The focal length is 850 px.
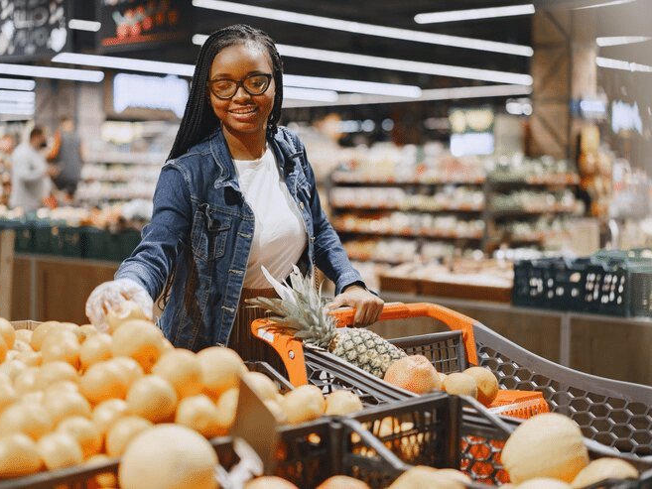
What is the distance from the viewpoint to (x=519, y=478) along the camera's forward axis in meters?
1.42

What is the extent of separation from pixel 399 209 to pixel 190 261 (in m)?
8.64

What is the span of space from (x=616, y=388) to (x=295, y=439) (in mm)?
893

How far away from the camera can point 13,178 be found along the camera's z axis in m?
11.1

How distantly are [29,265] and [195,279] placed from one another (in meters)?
5.42

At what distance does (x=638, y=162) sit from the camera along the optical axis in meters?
15.5

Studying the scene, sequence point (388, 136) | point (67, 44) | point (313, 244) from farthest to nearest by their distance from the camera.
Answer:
point (388, 136) → point (67, 44) → point (313, 244)

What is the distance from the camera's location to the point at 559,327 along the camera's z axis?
4808 millimetres

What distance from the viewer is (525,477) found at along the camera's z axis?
4.64 ft

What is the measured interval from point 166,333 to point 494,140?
393 inches

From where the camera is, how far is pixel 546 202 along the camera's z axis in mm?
10726

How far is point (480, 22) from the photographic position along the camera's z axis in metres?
16.6

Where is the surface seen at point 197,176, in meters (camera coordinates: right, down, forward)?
(-0.37, -0.20, 2.46)

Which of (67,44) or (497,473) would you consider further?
(67,44)

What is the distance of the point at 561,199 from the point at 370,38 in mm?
7980

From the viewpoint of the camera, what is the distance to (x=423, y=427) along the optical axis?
1530 mm

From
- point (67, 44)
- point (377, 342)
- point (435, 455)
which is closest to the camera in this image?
point (435, 455)

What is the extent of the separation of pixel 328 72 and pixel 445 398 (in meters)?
23.4

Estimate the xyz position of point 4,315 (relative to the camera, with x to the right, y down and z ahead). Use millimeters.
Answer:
(-1878, 417, 4943)

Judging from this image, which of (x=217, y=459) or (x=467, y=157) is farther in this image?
(x=467, y=157)

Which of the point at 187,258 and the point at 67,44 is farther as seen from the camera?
the point at 67,44

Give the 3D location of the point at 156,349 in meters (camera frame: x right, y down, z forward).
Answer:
(-0.33, 0.20, 1.63)

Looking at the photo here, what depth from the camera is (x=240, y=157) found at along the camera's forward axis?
2.58 metres
